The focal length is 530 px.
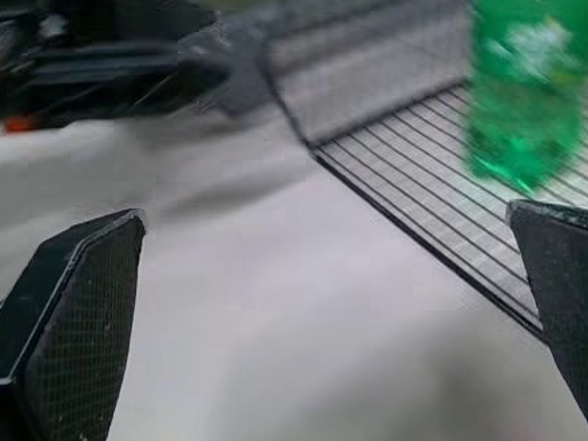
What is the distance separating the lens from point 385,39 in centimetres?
44.2

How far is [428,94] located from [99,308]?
1.067 feet

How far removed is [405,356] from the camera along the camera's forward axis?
0.211 m

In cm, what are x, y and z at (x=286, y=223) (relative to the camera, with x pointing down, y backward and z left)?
(0.2, -27.7, 0.4)

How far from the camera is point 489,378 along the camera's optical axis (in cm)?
19.8

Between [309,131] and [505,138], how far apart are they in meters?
0.121

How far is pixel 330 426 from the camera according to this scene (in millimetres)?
191

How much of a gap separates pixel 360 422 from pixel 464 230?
0.114 m

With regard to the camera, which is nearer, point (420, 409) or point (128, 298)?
point (128, 298)

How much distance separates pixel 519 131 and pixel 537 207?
190mm

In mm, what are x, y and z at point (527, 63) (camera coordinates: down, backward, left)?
(-72, -241, -107)

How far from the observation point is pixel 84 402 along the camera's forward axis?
0.233 feet

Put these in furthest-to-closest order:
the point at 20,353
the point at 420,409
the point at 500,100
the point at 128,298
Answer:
the point at 500,100
the point at 420,409
the point at 128,298
the point at 20,353

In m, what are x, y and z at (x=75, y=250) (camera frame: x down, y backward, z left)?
(0.004, -0.074, 0.031)

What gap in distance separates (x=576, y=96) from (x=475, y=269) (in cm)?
10.4

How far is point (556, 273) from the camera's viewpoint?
8.9cm

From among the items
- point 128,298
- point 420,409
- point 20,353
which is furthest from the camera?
point 420,409

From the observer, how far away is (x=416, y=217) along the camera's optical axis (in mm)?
273

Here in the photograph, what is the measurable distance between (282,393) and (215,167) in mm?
158

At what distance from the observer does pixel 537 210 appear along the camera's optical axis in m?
0.094

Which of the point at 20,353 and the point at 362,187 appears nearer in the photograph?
the point at 20,353

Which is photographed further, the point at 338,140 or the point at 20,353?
the point at 338,140

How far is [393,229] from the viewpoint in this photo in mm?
267
